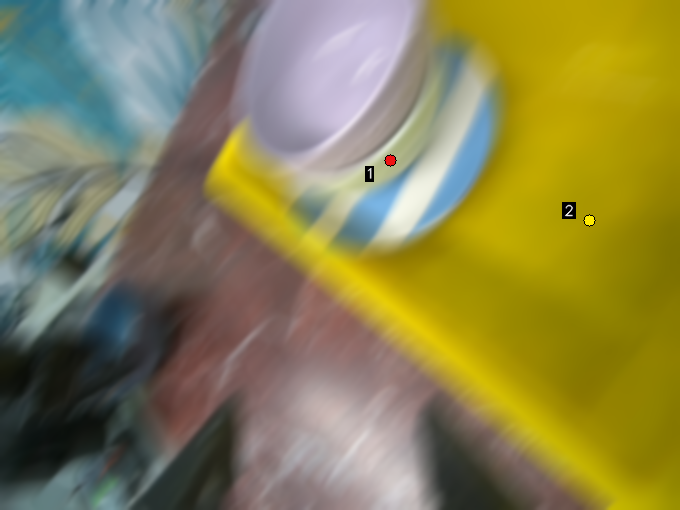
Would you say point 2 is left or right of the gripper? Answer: Right.
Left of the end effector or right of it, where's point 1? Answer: Right.
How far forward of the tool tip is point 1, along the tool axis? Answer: 136 millimetres.
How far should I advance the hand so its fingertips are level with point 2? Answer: 135 millimetres.
